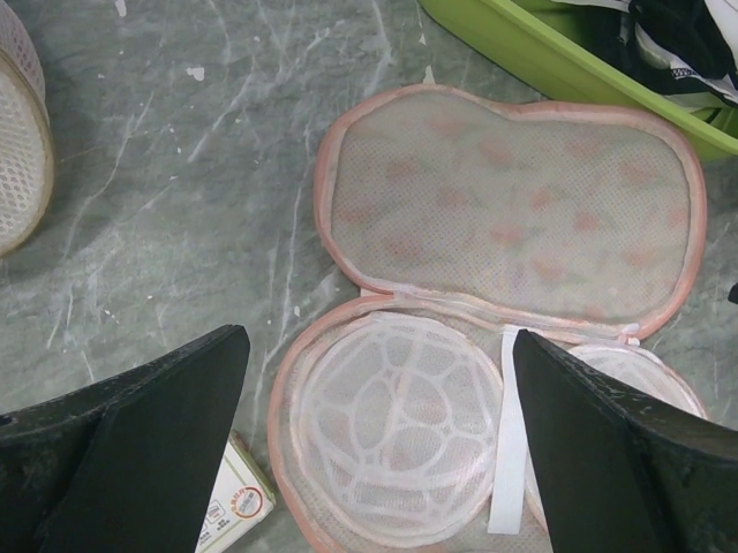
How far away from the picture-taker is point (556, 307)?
383 mm

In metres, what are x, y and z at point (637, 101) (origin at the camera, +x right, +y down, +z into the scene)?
(0.195, -0.127, 0.349)

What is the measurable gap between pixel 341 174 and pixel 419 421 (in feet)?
0.62

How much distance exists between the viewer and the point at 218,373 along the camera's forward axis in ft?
0.42

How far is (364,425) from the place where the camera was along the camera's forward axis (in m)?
0.34

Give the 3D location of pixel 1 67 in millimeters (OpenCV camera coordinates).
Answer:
(-183, -105, 259)

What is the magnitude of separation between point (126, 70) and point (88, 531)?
0.36 metres

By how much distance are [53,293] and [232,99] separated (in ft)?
0.59

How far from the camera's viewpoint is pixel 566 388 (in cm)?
10.1

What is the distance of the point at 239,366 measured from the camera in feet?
0.48

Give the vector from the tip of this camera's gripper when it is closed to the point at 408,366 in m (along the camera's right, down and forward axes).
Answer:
(0.025, 0.045, 0.201)

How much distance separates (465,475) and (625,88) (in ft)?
0.96

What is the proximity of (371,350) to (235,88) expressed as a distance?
0.714 feet

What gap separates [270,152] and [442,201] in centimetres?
13.3

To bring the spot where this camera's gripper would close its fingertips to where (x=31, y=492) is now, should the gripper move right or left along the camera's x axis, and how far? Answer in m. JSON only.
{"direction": "left", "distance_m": 0.046}

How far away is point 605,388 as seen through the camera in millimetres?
94

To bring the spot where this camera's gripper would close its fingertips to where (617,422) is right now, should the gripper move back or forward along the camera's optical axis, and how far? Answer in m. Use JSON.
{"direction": "back", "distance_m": 0.071}

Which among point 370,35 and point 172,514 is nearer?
point 172,514

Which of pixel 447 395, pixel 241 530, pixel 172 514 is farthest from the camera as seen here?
pixel 447 395

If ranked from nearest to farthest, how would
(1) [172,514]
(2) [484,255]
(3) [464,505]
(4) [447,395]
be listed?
(1) [172,514], (3) [464,505], (4) [447,395], (2) [484,255]

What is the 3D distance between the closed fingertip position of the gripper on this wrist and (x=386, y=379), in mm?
205

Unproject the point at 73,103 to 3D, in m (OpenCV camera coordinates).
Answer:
(-0.202, -0.119, 0.353)

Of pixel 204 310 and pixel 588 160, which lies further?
pixel 588 160

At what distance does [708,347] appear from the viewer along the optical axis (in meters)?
0.40

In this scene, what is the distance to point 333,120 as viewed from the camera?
382 mm

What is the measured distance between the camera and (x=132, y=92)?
14.20 inches

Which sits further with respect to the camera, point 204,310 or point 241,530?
point 204,310
